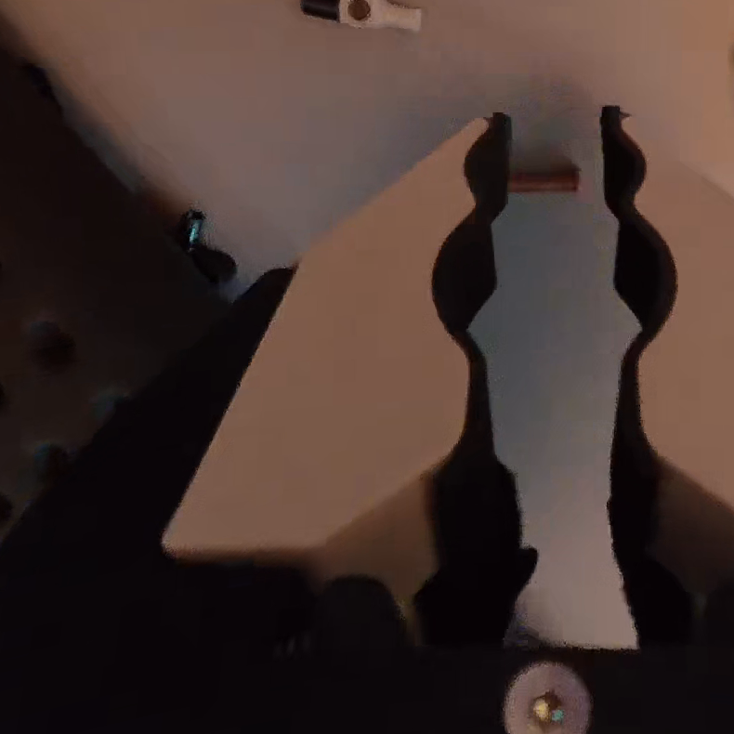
Query: the depth at the spot at pixel (112, 261)? Round it.
Result: Looks like 0.18 meters.
Query: the depth at the spot at pixel (681, 321)? Round it.
Result: Maybe 0.08 meters.
Query: What's the depth of the small dark red pin @ (543, 177) in this frame? Round it.
Result: Roughly 0.16 meters.
Query: What is the depth separation between the spot at pixel (70, 717) and the spot at pixel (425, 307), the farther of the two? Round it.
Result: Roughly 0.02 meters farther from the camera.
Query: 0.085 meters — is the spot at pixel (649, 585) closer than that to the camera? Return a boolean.
Result: false
